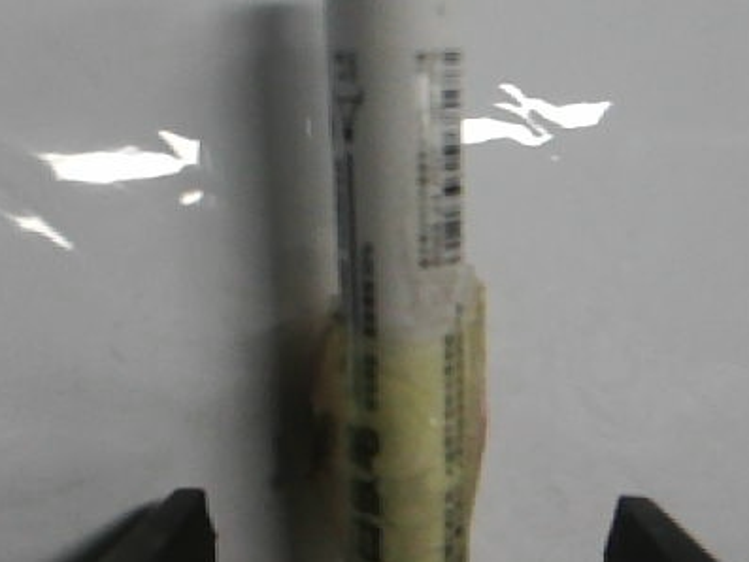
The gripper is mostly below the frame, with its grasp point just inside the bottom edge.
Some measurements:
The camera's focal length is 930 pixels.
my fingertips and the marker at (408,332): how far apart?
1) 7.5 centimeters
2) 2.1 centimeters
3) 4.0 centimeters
3) 4.0 centimeters
